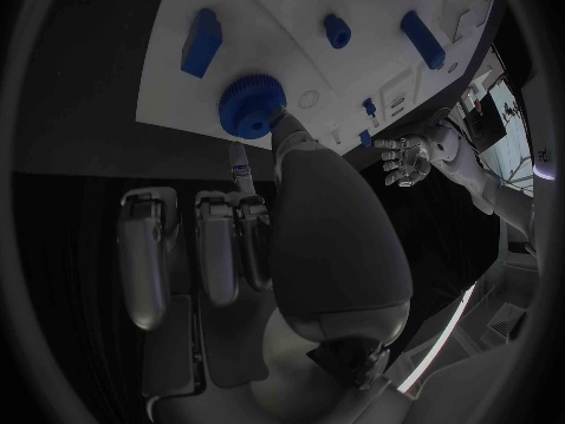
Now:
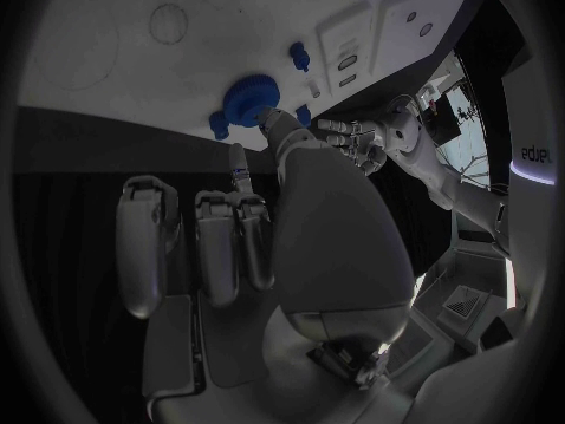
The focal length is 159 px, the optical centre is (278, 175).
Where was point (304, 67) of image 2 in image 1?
[373, 113]
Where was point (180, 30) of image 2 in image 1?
[312, 97]
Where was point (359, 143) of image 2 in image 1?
[408, 156]
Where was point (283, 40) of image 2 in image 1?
[361, 97]
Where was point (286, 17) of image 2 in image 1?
[365, 86]
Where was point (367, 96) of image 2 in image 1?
[412, 115]
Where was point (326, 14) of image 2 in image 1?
[387, 79]
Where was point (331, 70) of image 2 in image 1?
[388, 108]
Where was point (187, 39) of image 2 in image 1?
[314, 102]
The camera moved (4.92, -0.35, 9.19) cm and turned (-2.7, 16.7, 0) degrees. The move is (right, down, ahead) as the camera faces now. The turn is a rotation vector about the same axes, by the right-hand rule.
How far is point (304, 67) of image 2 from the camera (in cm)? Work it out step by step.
In image 1: (373, 113)
Lens distortion: too large to triangulate
Depth by eye ~ 12.5 cm
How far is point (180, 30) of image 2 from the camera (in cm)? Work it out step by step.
In image 1: (312, 97)
Lens distortion: too large to triangulate
Depth by eye ~ 7.1 cm
